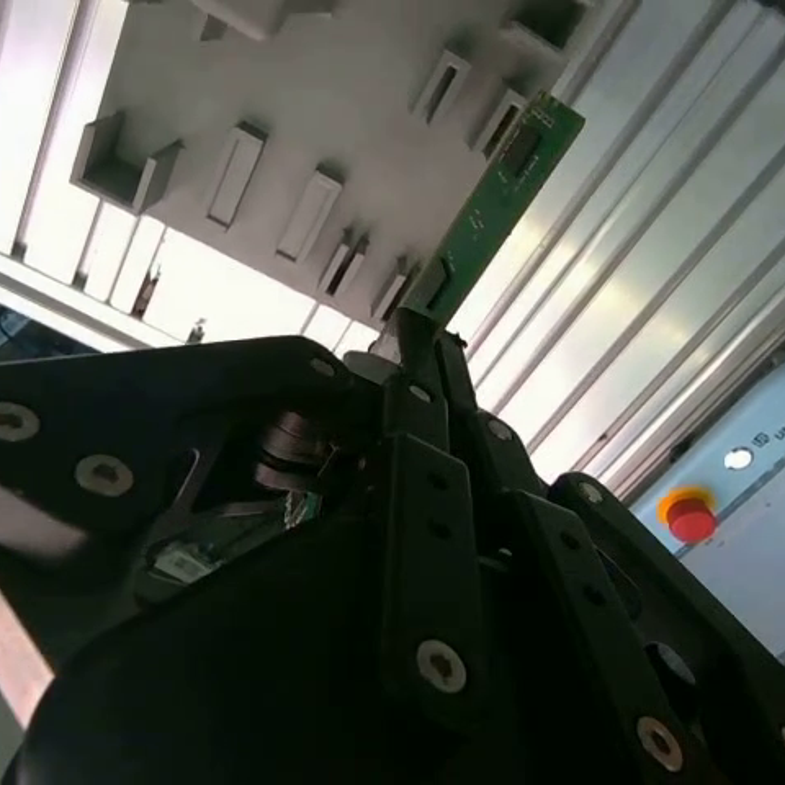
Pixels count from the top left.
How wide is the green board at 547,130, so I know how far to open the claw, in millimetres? 14 millimetres
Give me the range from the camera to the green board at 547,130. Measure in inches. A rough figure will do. 6 inches
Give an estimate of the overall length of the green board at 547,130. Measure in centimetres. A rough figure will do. 6 centimetres
